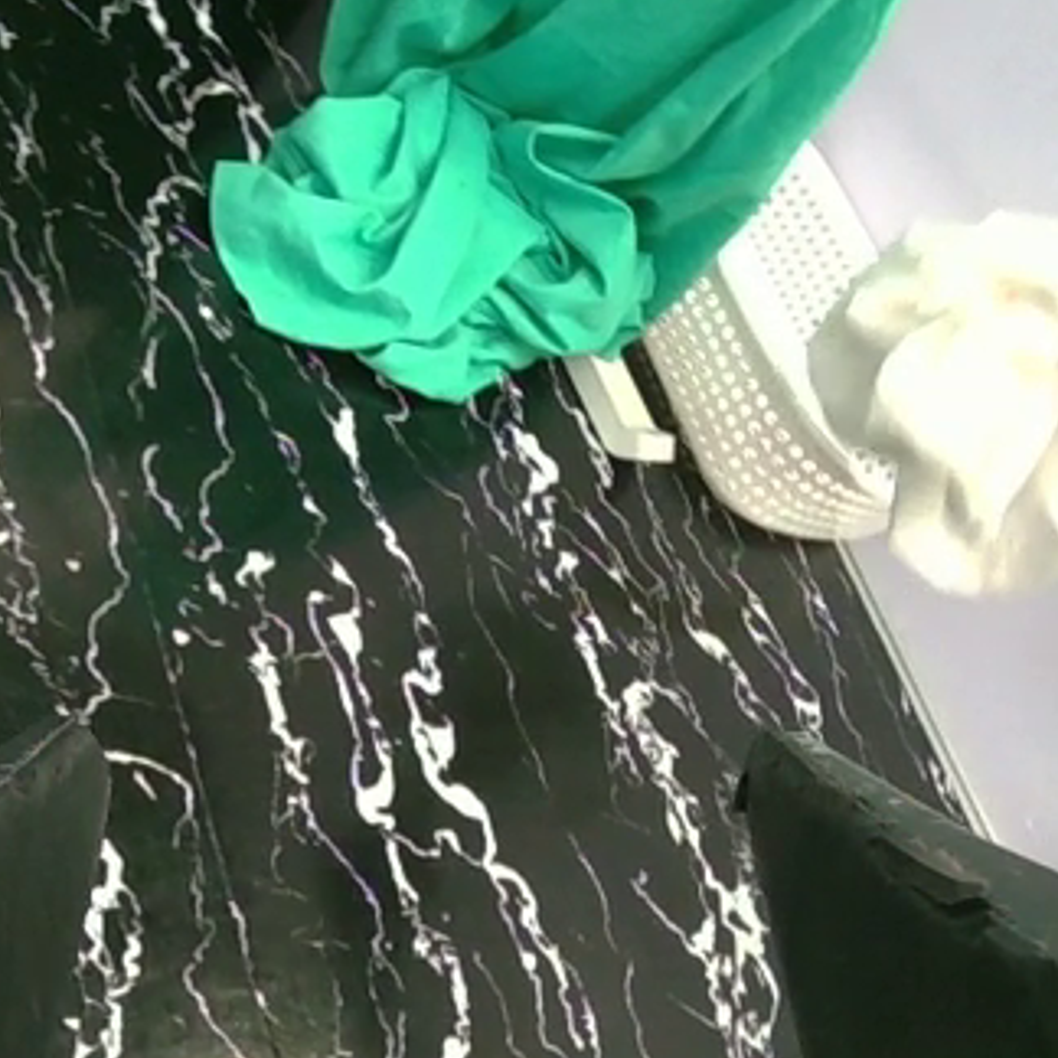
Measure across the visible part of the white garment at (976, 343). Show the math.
Actual size ~ 15.4 cm
Opposite edges: (911, 563), (1016, 213)
Size in the image = sqrt((1016 - 911)**2 + (563 - 213)**2) = 365 px
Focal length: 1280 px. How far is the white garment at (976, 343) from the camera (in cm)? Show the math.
Distance = focal length * actual size / size in the image = 1280 * 15.4 / 365 = 54.0 cm
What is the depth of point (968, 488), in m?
0.525
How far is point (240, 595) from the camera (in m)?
0.521
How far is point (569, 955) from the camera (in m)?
0.536
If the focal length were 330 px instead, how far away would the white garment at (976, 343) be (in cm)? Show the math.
Distance = focal length * actual size / size in the image = 330 * 15.4 / 365 = 13.9 cm
